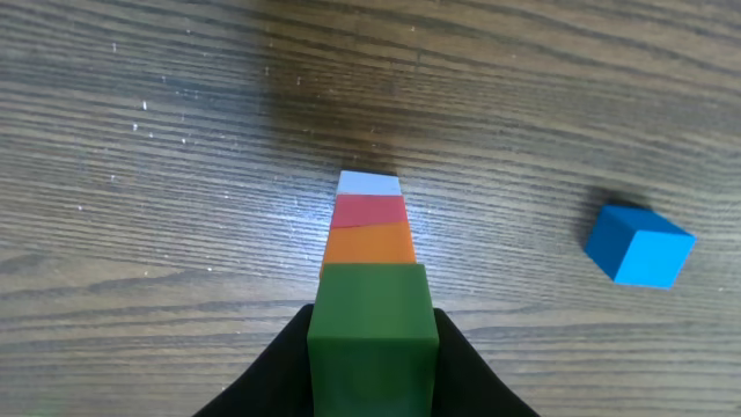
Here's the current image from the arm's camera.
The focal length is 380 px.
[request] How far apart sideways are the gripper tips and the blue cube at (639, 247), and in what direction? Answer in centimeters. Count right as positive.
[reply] +11.1
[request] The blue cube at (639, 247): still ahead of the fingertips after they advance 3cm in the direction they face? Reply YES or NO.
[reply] YES
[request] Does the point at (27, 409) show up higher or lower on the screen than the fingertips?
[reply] lower
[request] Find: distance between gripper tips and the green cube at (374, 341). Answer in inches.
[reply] 1.0
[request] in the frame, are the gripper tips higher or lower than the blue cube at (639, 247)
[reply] lower
